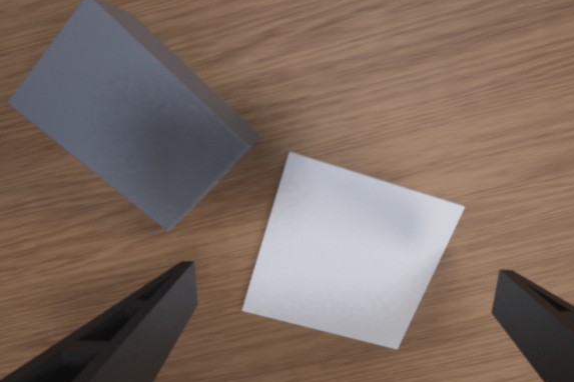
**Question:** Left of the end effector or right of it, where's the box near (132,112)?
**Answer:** left

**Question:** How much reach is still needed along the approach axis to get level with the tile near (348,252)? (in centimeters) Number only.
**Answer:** 3.1

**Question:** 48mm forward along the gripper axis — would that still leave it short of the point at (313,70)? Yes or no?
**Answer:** No.

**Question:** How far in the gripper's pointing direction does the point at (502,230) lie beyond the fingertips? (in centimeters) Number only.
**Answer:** 3.6

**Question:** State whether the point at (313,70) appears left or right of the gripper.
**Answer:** left

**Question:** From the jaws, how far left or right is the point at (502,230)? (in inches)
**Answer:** right 2.8

